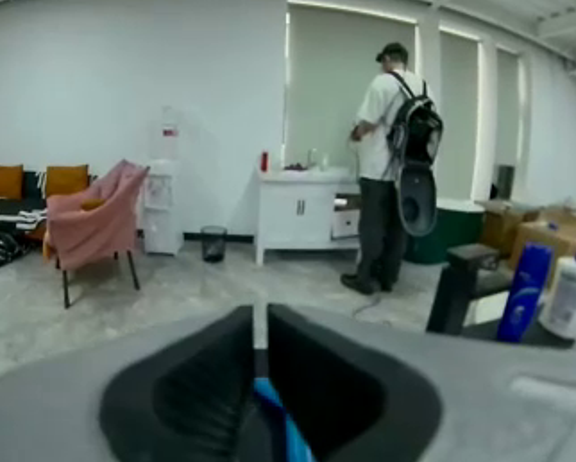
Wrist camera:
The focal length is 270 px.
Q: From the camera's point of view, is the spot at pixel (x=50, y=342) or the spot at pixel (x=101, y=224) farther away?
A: When the spot at pixel (x=101, y=224) and the spot at pixel (x=50, y=342) are compared by camera distance, the farther is the spot at pixel (x=101, y=224).
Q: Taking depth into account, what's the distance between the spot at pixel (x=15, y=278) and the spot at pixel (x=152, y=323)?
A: The real-world distance between the spot at pixel (x=15, y=278) and the spot at pixel (x=152, y=323) is approximately 1.15 m.
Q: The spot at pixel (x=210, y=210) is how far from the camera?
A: From the look of it, the spot at pixel (x=210, y=210) is 2.47 m from the camera.
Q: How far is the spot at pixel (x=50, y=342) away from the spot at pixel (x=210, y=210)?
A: As the crow flies, the spot at pixel (x=50, y=342) to the spot at pixel (x=210, y=210) is 1.68 m.
